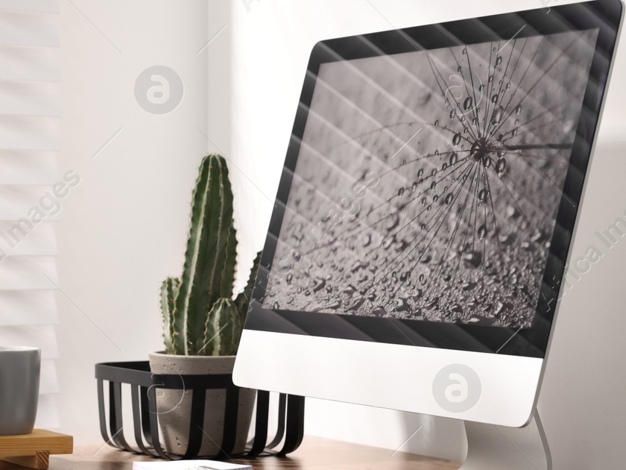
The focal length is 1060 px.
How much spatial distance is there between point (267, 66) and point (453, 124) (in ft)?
2.22

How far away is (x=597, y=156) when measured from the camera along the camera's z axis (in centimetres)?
121

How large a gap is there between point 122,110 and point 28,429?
0.71 metres

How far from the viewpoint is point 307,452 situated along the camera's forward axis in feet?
4.66

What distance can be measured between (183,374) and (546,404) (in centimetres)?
44

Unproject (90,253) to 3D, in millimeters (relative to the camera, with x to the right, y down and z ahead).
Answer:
(-375, 31, 1782)

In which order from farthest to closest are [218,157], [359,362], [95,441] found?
[95,441] → [218,157] → [359,362]

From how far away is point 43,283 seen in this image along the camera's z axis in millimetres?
1718

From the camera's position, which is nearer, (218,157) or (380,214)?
(380,214)

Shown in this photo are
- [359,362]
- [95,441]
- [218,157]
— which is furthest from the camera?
[95,441]

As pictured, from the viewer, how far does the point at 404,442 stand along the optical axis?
1429mm

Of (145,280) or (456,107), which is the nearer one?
(456,107)

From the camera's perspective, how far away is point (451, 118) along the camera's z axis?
3.74 feet

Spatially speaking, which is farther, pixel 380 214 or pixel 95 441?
pixel 95 441

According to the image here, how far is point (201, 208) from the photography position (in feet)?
4.56

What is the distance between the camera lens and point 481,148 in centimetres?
110

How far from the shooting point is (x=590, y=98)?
0.99 meters

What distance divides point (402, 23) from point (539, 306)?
0.64m

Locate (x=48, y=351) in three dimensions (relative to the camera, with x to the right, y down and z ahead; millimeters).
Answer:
(-431, 190, 1720)

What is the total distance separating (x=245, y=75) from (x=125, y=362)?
0.59 metres

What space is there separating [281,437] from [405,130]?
439 millimetres

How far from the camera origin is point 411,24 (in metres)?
1.46

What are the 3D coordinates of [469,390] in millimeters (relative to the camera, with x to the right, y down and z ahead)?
(145, 144, 984)
